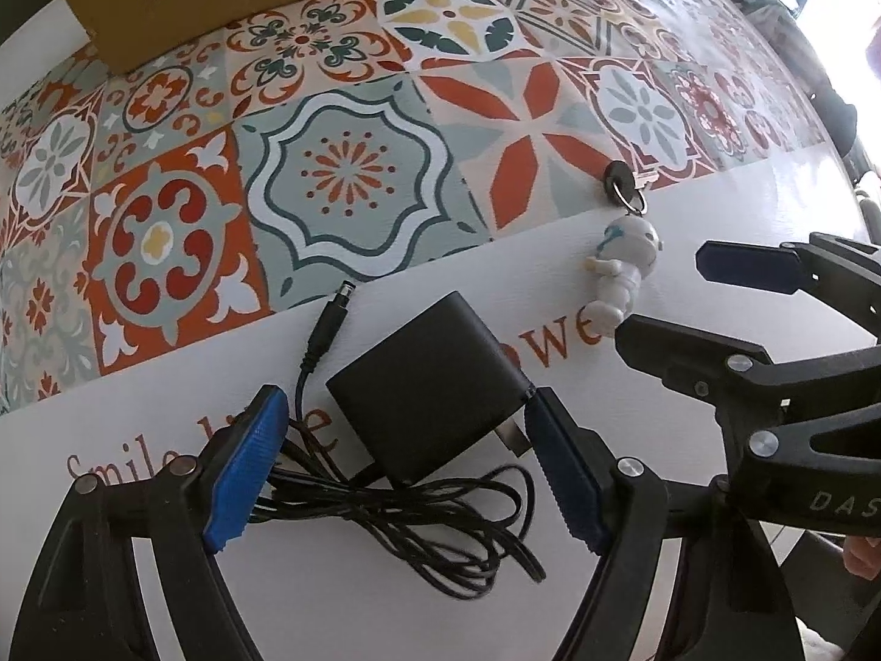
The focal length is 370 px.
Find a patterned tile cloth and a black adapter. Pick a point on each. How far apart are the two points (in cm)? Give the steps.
Patterned tile cloth: pixel (361, 134), depth ≈ 15.6 cm
Black adapter: pixel (439, 384), depth ≈ 10.9 cm
Offset in the image plane ≈ 10.2 cm
Depth offset = 15.6 − 10.9 = 4.7 cm
Straight-line distance = √(offset in the image plane² + depth offset²) = √(10.2² + 4.7²) = 11.2 cm
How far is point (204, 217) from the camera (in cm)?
14.3
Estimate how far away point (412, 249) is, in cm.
14.5
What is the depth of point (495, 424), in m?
0.106
